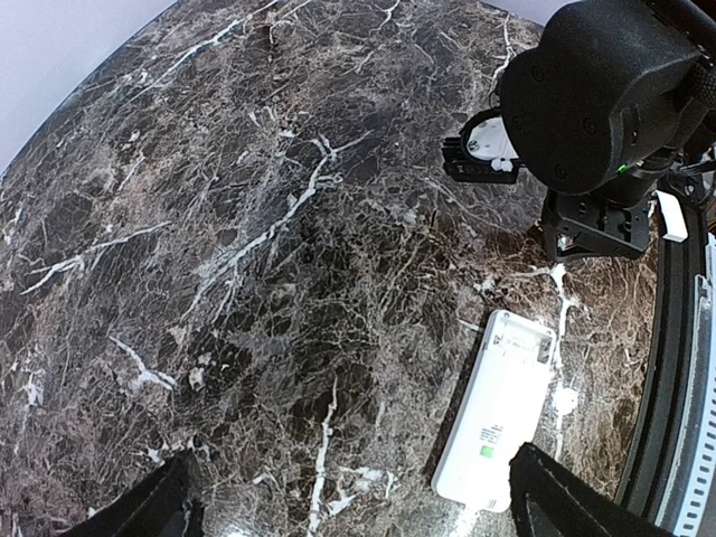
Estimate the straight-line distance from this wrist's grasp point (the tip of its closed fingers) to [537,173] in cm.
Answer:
13.1

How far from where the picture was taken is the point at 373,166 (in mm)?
322

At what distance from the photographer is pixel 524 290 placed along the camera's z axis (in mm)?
279

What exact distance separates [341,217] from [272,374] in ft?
0.429

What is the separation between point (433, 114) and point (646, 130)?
0.268 metres

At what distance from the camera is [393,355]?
0.259 metres

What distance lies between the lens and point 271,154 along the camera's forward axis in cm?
32.5

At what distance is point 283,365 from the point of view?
0.255m

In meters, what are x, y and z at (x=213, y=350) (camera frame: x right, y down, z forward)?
(-0.096, 0.057, 0.257)

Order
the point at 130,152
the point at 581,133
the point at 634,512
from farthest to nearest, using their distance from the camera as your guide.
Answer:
the point at 130,152 > the point at 634,512 > the point at 581,133

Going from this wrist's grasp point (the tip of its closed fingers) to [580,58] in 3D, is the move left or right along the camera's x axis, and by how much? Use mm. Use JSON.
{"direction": "right", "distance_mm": 69}

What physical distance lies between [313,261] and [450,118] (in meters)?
0.200

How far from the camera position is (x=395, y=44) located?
15.65 inches

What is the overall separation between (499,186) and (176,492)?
32.4cm

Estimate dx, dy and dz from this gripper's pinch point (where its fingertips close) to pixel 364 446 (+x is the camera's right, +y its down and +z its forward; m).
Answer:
(0.008, 0.062, 0.142)

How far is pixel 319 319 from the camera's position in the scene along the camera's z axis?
268 millimetres

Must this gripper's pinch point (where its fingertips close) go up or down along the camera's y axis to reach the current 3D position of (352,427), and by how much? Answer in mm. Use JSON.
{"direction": "down", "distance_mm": 50}

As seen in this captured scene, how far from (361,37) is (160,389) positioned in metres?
0.424

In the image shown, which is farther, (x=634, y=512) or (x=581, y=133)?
(x=634, y=512)

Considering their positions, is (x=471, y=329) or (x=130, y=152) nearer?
(x=471, y=329)

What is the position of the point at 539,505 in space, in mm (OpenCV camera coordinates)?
(47, 58, 75)

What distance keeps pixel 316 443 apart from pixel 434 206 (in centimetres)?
20.3

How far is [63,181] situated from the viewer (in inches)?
12.44

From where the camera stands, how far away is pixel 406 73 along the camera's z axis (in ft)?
1.230

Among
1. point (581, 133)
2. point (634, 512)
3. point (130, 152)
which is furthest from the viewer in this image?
point (130, 152)

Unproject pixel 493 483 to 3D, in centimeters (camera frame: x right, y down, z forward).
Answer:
(9.3, 13.7, 20.8)
